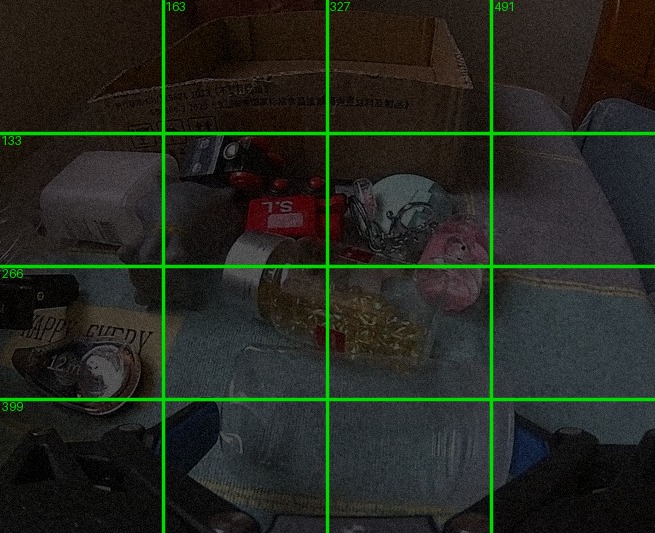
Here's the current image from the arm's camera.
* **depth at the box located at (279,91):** 22.6 cm
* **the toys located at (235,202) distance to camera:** 22.3 cm
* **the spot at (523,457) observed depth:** 9.3 cm
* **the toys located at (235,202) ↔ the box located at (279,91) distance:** 7.1 cm
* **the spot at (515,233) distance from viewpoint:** 23.9 cm
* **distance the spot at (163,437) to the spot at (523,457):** 9.6 cm
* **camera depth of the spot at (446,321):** 19.5 cm
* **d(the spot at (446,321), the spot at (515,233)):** 8.8 cm
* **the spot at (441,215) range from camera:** 22.5 cm
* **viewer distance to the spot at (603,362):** 17.2 cm
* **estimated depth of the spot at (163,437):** 9.1 cm
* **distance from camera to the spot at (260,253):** 17.2 cm
